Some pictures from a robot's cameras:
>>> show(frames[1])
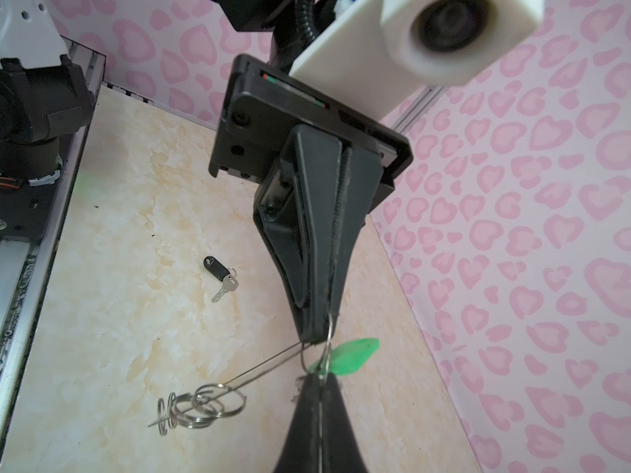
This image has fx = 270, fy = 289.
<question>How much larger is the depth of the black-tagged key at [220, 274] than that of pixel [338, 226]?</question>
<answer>309 millimetres.</answer>
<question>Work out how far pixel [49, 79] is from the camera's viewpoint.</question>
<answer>261 millimetres.</answer>
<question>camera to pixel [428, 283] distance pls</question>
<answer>718 millimetres.</answer>
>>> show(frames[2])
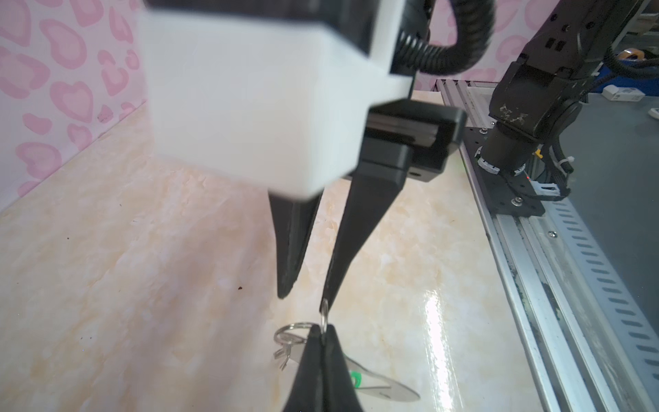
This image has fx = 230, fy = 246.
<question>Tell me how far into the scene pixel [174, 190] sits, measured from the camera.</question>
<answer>372 millimetres.</answer>
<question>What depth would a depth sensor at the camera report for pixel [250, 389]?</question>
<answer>211 millimetres.</answer>
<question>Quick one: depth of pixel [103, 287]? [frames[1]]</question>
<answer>324 millimetres.</answer>
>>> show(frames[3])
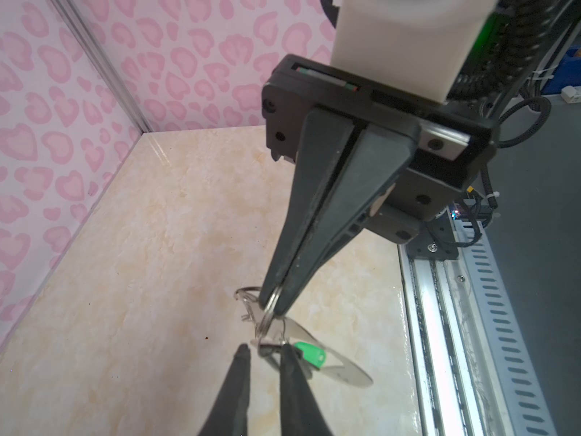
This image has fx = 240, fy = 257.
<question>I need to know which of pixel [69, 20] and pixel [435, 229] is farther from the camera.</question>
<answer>Pixel [69, 20].</answer>
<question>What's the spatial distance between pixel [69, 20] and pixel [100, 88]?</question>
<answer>144 millimetres.</answer>
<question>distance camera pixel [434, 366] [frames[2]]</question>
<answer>220 millimetres.</answer>
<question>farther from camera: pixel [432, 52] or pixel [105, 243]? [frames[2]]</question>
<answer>Pixel [105, 243].</answer>
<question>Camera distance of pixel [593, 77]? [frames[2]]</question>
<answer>256 millimetres.</answer>
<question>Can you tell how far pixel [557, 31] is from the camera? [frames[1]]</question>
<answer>589 millimetres.</answer>
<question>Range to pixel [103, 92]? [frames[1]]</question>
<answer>484 millimetres.</answer>
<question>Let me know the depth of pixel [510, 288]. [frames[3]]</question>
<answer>389 millimetres.</answer>
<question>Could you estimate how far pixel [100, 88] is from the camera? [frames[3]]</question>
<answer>620 millimetres.</answer>
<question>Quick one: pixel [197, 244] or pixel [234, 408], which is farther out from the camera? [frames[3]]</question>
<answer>Pixel [197, 244].</answer>
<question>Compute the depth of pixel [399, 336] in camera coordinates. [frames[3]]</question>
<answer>367 millimetres.</answer>
